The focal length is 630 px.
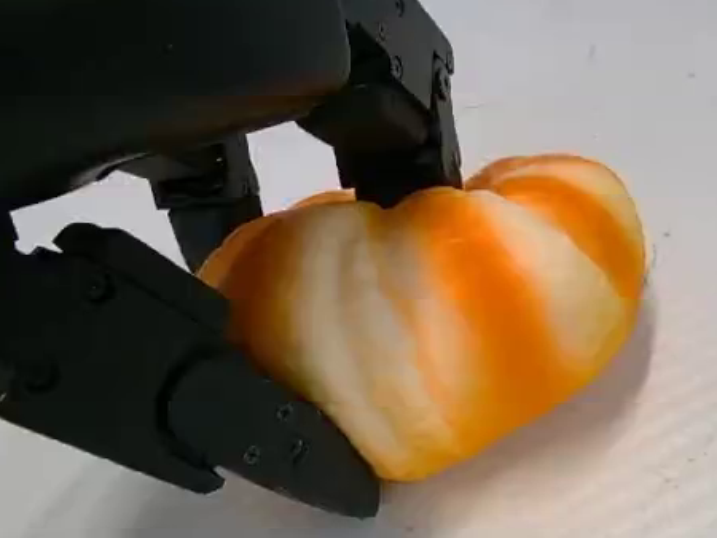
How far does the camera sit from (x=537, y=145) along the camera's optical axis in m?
0.25

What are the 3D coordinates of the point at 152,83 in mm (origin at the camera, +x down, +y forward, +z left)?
(-19, 63, 21)

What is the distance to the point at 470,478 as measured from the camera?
13.9 centimetres

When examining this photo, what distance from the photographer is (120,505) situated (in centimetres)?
16.4

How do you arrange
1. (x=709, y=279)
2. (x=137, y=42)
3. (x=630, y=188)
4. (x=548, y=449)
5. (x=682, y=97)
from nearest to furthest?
(x=137, y=42), (x=548, y=449), (x=709, y=279), (x=630, y=188), (x=682, y=97)

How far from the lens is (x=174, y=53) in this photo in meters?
0.07

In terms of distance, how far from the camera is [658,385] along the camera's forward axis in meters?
0.14

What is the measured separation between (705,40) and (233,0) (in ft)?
0.90

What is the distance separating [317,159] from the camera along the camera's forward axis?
0.985ft

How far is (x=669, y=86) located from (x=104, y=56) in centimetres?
24.9

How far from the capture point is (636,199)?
200 millimetres

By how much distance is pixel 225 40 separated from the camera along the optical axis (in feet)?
0.23

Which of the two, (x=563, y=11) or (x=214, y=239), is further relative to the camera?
(x=563, y=11)

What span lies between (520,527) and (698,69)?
0.22m

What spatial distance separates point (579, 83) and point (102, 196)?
0.26 metres

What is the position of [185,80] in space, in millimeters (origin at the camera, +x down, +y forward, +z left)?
(-20, 66, 18)

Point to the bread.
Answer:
(440,320)

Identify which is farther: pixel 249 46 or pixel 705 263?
pixel 705 263
